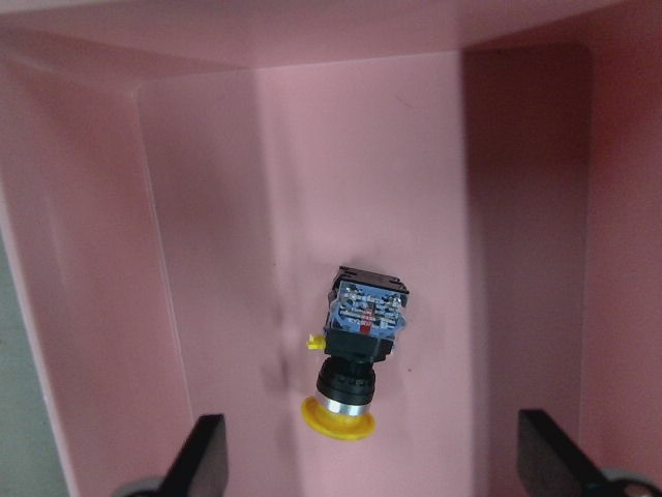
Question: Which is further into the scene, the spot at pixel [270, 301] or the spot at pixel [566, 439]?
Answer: I think the spot at pixel [270, 301].

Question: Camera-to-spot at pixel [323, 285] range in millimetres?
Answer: It's roughly 245 millimeters from the lens.

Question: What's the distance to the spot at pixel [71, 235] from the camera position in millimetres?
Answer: Close to 169 millimeters.

